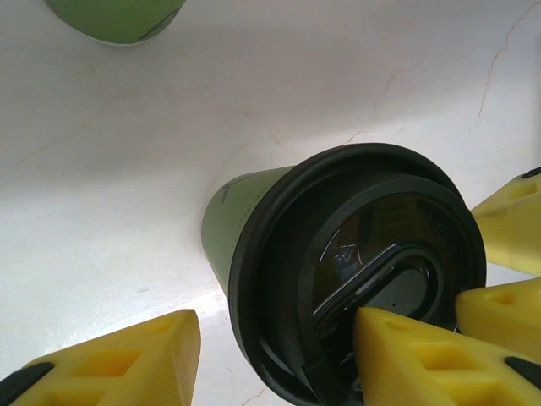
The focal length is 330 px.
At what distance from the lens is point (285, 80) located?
206 millimetres

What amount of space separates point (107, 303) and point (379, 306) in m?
0.146

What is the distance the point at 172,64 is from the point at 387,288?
15.5 centimetres

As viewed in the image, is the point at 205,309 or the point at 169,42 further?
the point at 205,309

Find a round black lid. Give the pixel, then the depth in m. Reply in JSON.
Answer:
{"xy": [372, 263], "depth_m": 0.093}

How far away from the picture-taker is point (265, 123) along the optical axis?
203 millimetres

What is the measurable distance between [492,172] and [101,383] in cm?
34.0

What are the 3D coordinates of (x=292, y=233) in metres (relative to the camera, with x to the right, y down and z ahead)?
(0.005, 0.008, 0.087)

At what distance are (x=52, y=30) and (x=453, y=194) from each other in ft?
0.604

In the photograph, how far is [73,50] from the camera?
15.9 centimetres

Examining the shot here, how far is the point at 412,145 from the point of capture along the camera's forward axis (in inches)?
10.07

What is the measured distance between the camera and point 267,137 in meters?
0.205

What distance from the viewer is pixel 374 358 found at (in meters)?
0.077

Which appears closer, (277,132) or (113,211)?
(113,211)

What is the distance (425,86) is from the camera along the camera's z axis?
0.839 ft

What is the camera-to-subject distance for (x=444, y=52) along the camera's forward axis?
260mm

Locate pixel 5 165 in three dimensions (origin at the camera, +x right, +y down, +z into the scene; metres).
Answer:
(-0.123, -0.017, 0.152)

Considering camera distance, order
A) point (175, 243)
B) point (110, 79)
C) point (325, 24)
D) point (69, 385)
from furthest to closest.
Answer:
point (325, 24) > point (175, 243) > point (110, 79) > point (69, 385)
